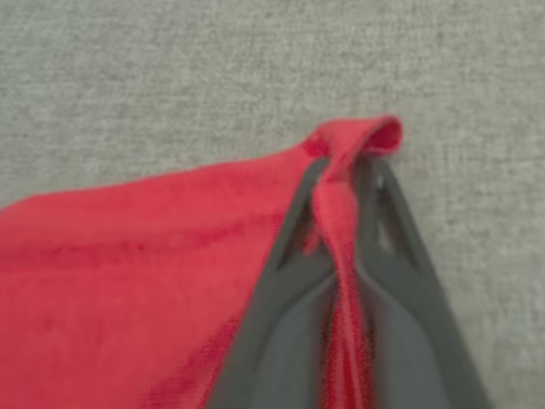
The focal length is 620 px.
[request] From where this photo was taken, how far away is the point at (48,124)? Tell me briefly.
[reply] About 12.3 cm.
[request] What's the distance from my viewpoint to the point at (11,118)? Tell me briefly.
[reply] Approximately 12.6 cm.
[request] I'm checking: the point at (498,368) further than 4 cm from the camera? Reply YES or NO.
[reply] YES
